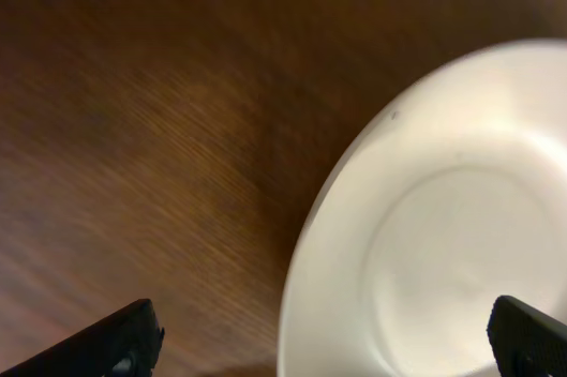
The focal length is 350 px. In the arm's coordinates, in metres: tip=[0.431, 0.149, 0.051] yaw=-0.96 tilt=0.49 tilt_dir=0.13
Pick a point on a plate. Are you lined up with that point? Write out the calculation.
Plate: at (494, 196)
Spot straight below the gripper: (291, 264)
Offset right in the picture ≈ 0.102 m
Offset up in the picture ≈ 0.031 m
Picture right, in the arm's axes = (cos(yaw), sin(yaw)) = (cos(-0.96), sin(-0.96)) = (0.574, -0.819)
Picture up, in the arm's axes = (-sin(yaw), cos(yaw)) = (0.819, 0.574)
Move = offset right × picture right + offset up × picture up = 0.102 × (0.574, -0.819) + 0.031 × (0.819, 0.574) = (0.084, -0.066) m
New position = tip + move = (0.431, 0.149) + (0.084, -0.066) = (0.515, 0.083) m
Length of the move = √(0.084² + (-0.066)²) = 0.107 m
Lined up (within 0.02 m)? 0.107 ≥ 0.02, so no
